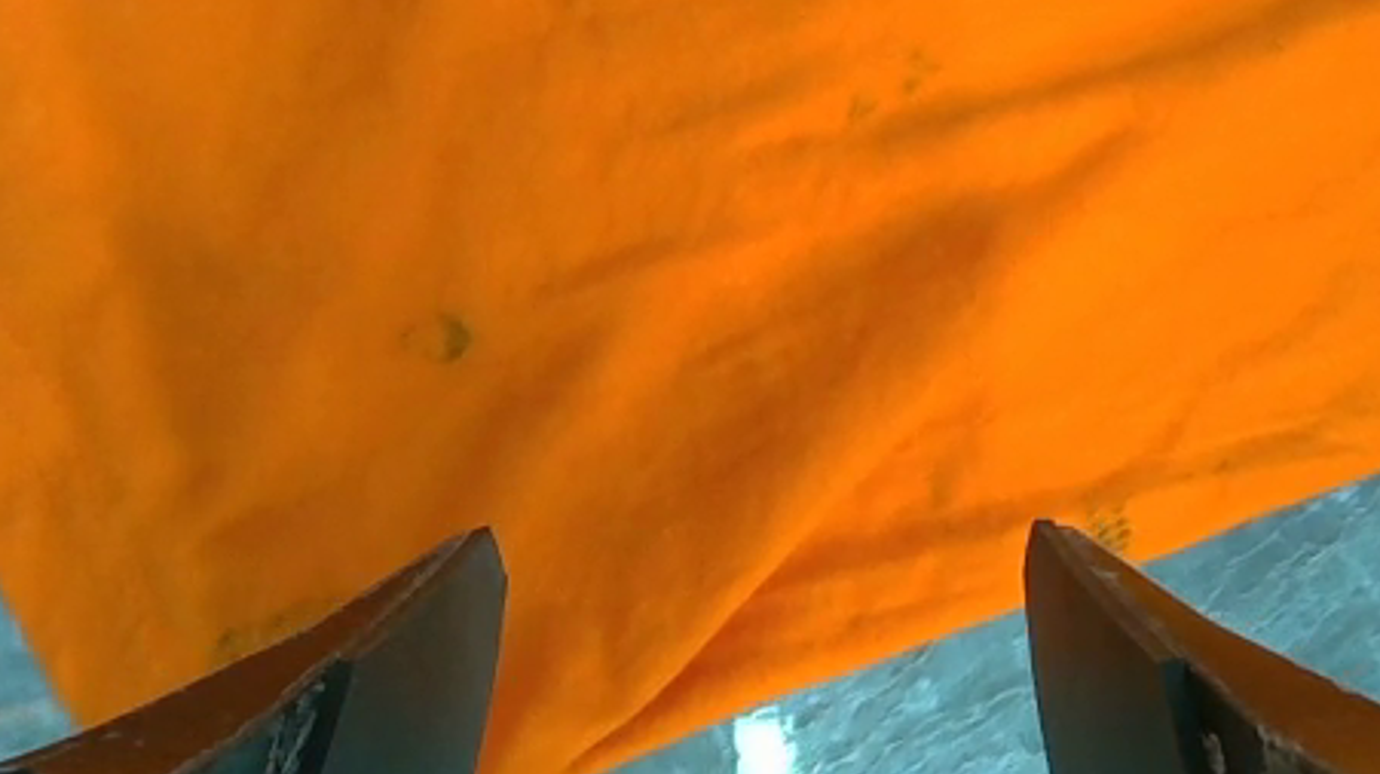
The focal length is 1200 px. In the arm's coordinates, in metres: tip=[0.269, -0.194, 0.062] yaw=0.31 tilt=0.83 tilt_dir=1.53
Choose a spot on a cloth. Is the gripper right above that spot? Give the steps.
Cloth: pixel (745, 145)
Spot straight below the gripper: (657, 495)
Error right in the image ≈ 0.015 m
Error up in the image ≈ 0.056 m
Image right, in the arm's axes = (cos(yaw), sin(yaw)) = (cos(0.31), sin(0.31)) = (0.952, 0.305)
Image up, in the arm's axes = (-sin(yaw), cos(yaw)) = (-0.305, 0.952)
Move = error right · image right + error up · image up = 0.015 · (0.952, 0.305) + 0.056 · (-0.305, 0.952) = (-0.003, 0.058) m
New position = tip + move = (0.269, -0.194) + (-0.003, 0.058) = (0.266, -0.136) m
Distance to move = √((-0.003)² + 0.058²) = 0.058 m
Lined up (within 0.02 m)? 0.058 ≥ 0.02, so no
